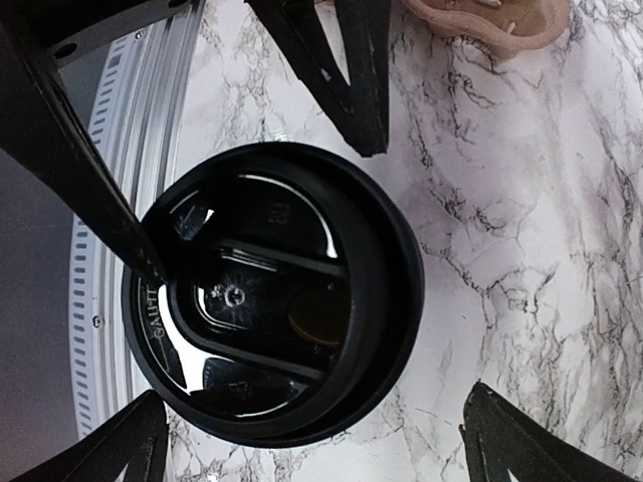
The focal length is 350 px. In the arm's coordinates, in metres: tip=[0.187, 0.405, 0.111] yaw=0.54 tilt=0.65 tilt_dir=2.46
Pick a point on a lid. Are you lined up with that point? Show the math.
Lid: pixel (272, 312)
Spot straight below the gripper: (317, 414)
Gap right in the picture ≈ -0.005 m
Gap up in the picture ≈ 0.032 m
Picture right, in the arm's axes = (cos(yaw), sin(yaw)) = (cos(0.54), sin(0.54)) = (0.858, 0.514)
Picture up, in the arm's axes = (-sin(yaw), cos(yaw)) = (-0.514, 0.858)
Move = gap right × picture right + gap up × picture up = -0.005 × (0.858, 0.514) + 0.032 × (-0.514, 0.858) = (-0.021, 0.025) m
Goal = tip + move = (0.187, 0.405) + (-0.021, 0.025) = (0.166, 0.430) m
Distance to move = √((-0.021)² + 0.025²) = 0.033 m
Lined up (within 0.02 m)? 0.033 ≥ 0.02, so no
